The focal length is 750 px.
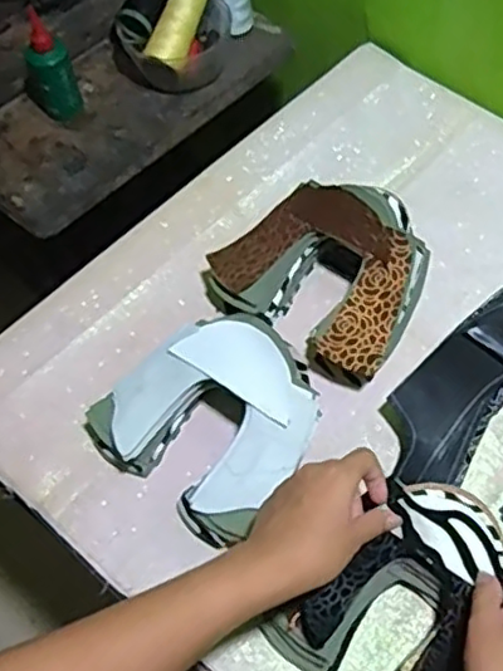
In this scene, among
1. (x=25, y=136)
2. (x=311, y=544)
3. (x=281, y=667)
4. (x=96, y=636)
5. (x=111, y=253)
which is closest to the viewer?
(x=96, y=636)

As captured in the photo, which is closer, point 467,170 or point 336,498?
point 336,498

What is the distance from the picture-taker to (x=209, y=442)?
2.095ft

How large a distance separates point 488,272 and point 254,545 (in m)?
0.377

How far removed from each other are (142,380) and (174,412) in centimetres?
3.6

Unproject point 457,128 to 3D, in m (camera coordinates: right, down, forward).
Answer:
(0.218, -0.219, 0.786)

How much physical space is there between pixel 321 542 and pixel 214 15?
0.630m

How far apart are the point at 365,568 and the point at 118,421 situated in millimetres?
221

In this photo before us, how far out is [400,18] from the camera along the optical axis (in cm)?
81.3

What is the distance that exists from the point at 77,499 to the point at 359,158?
432mm

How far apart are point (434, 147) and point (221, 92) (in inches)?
9.90

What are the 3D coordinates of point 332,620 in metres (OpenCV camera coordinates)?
(0.055, 0.194, 0.498)

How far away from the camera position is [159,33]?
2.685ft

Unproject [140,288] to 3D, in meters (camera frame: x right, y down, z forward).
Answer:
(-0.102, -0.043, 0.706)

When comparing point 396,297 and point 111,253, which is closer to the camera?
point 396,297

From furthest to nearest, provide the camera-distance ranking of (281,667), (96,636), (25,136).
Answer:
(25,136), (281,667), (96,636)

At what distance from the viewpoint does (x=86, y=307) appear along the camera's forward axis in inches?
27.44

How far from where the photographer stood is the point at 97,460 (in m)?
0.624

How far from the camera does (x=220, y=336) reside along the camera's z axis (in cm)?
58.7

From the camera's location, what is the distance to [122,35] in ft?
2.683

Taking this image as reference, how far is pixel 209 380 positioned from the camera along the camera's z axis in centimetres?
59.7

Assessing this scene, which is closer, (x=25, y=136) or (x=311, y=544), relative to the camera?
(x=311, y=544)

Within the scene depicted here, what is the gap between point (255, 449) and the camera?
564 millimetres
